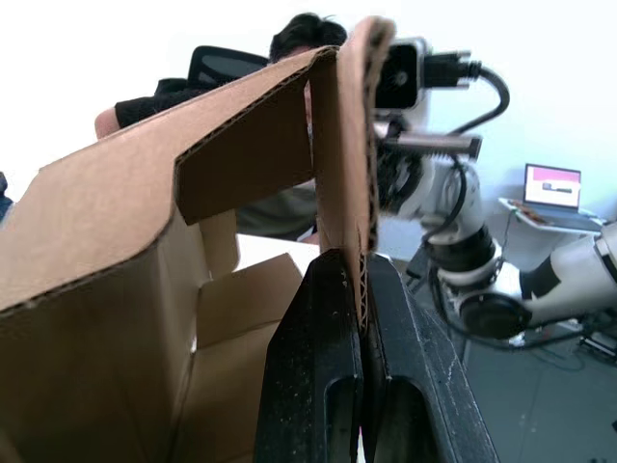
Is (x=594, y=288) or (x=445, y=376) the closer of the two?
(x=445, y=376)

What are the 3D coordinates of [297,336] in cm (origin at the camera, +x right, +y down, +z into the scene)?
(-0.2, 1.8, 6.4)

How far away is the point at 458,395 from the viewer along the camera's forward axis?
5.8cm

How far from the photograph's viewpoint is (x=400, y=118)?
229 mm

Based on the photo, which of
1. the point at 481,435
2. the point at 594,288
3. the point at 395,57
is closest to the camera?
the point at 481,435

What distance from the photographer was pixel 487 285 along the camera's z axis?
357 millimetres

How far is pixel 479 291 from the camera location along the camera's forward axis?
0.361 meters

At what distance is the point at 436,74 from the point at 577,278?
0.232 metres

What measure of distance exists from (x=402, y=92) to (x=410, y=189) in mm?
74

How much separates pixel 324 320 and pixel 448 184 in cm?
27.0

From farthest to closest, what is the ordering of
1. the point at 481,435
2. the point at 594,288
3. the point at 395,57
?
1. the point at 594,288
2. the point at 395,57
3. the point at 481,435

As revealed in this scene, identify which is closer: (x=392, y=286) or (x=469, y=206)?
(x=392, y=286)

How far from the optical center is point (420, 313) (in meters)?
0.069

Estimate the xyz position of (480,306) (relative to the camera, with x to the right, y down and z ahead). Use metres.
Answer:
(0.165, 0.073, 0.363)

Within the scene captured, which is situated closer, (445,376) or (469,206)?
(445,376)

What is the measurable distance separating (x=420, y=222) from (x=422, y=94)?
0.405ft

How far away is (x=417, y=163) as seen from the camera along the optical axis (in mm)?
265

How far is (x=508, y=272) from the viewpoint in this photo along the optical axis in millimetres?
369

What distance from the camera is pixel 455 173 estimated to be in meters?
0.306

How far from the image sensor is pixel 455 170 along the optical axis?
30.5 centimetres

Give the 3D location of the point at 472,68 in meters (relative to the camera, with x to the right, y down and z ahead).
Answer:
(0.097, -0.096, 0.222)

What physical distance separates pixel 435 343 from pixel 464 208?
280 millimetres
